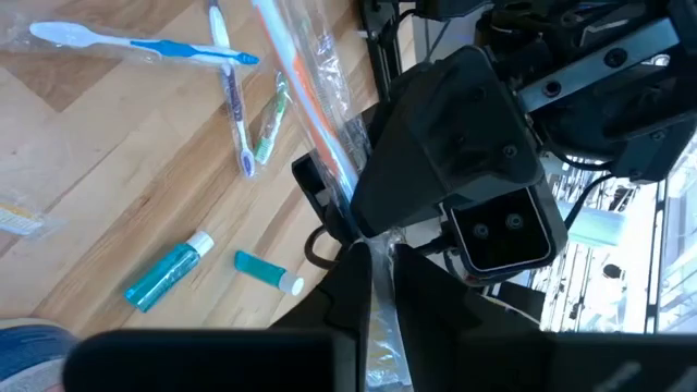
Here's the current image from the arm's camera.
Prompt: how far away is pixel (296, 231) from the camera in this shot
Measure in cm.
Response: Roughly 54.7 centimeters.

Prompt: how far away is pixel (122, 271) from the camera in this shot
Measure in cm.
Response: Roughly 31.4 centimeters.

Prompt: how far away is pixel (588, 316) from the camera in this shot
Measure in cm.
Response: Roughly 353.2 centimeters.

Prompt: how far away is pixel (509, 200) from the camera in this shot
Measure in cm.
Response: Roughly 17.7 centimeters.

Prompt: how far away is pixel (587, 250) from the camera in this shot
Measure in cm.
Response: Roughly 370.0 centimeters.

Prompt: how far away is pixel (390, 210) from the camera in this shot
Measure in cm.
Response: Roughly 10.8 centimeters.

